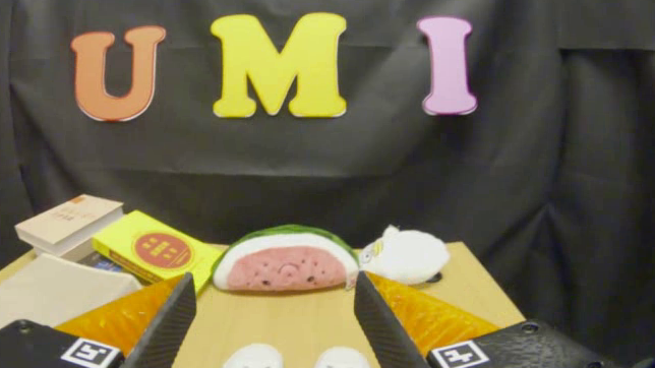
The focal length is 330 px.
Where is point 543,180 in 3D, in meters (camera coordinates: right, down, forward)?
(0.714, 0.022, 0.908)

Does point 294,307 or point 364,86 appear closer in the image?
point 294,307

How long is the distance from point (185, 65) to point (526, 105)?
998 mm

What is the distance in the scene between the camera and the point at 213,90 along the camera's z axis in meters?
0.781

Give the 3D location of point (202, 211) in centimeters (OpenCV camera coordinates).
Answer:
(-34.2, 9.8, 86.8)

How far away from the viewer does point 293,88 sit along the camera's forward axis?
2.620 feet

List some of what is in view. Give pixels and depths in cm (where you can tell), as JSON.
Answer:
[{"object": "yellow book", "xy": [155, 249], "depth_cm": 60.2}, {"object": "watermelon-slice plush", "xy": [286, 259], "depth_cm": 61.8}, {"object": "pale flat box", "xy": [46, 295]}, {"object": "white plush toy", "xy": [407, 254], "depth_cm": 59.7}, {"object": "wooden table", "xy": [293, 323], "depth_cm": 53.8}]

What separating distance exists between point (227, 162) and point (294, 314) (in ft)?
1.581

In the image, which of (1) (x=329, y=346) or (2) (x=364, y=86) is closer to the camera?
(1) (x=329, y=346)

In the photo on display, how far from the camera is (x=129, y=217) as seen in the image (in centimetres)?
65.5

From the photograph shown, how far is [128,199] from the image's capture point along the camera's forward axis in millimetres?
841

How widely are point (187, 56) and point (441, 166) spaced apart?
30.62 inches

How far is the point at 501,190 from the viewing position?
2.987 ft

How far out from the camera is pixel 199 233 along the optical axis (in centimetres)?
88.6

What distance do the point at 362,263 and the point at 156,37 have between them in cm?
84.8

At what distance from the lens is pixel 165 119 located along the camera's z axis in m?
0.790

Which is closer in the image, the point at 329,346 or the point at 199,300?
the point at 329,346

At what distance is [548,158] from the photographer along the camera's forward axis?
2.907 ft
